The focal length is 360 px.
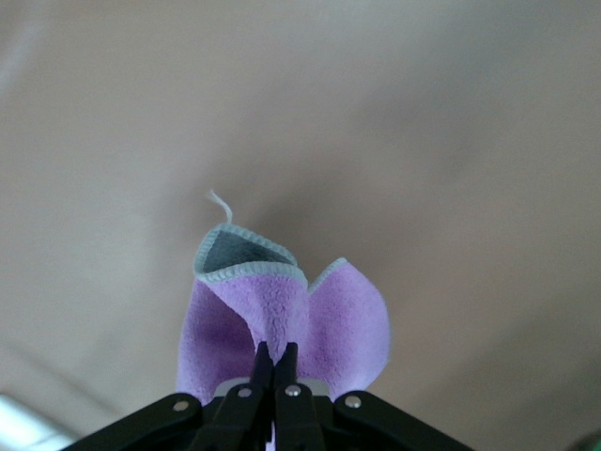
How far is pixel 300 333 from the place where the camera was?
16.6 centimetres

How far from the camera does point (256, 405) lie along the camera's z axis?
0.11 metres

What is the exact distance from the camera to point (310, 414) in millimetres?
101

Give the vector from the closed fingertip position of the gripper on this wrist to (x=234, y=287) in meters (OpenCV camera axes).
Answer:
(-0.020, -0.033, -0.002)

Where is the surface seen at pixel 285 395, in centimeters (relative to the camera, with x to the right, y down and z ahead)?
(-0.6, 5.3, 11.4)

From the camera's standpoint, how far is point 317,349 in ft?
0.57

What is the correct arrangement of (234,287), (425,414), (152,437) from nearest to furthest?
(152,437) < (234,287) < (425,414)

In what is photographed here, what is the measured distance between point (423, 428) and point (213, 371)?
0.11 meters

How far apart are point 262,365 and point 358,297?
7.4cm

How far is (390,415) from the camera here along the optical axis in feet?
0.33

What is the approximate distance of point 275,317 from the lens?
6.11 inches

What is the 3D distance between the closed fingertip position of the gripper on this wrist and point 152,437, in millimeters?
74

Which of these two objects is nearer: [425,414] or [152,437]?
[152,437]

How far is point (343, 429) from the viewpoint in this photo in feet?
0.34

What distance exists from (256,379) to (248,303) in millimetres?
38

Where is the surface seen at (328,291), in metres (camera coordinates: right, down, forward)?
(0.013, 0.034, 0.193)

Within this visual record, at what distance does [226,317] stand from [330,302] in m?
0.06

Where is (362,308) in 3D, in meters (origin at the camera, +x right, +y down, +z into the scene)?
(0.031, 0.043, 0.191)

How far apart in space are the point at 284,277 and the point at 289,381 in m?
0.05

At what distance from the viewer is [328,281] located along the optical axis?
0.20 meters

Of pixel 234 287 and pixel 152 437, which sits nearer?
pixel 152 437

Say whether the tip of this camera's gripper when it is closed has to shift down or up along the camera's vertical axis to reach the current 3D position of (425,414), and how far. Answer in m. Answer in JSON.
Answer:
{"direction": "down", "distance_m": 0.250}

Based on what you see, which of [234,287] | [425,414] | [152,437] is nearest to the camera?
[152,437]

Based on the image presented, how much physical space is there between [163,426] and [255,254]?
0.10m

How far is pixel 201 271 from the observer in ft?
0.58
